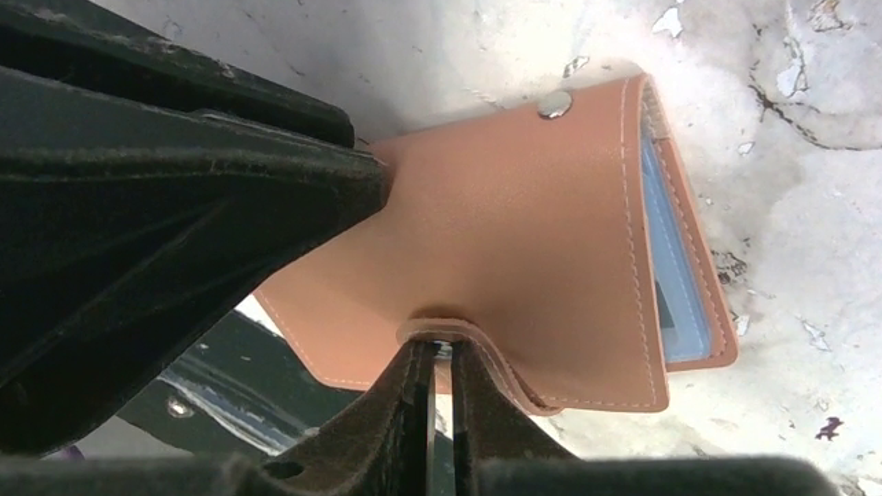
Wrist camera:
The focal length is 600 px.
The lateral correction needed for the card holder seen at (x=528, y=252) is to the right.
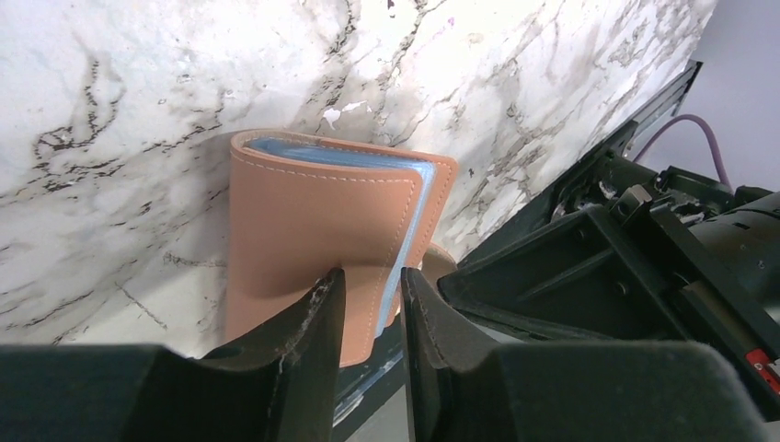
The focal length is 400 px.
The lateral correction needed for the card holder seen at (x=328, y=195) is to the left.
